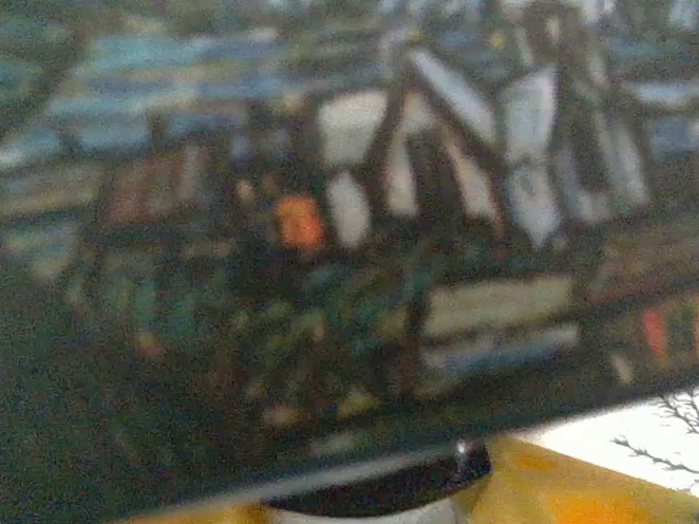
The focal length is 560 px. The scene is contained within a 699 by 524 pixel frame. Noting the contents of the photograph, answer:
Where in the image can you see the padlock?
[363, 506]

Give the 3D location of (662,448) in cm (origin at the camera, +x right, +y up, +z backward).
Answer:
(6.1, -3.6, -10.7)

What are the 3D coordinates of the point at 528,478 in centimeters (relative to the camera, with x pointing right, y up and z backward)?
(2.4, -2.9, -7.4)

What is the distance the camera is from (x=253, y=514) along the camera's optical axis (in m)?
0.084

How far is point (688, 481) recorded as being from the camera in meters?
0.107

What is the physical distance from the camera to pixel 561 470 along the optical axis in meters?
0.075

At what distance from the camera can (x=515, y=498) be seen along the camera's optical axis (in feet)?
0.227

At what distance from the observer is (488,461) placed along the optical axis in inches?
3.28

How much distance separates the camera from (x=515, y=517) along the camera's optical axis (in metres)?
0.067

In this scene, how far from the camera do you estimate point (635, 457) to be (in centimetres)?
10.6

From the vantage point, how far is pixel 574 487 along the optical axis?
71 mm
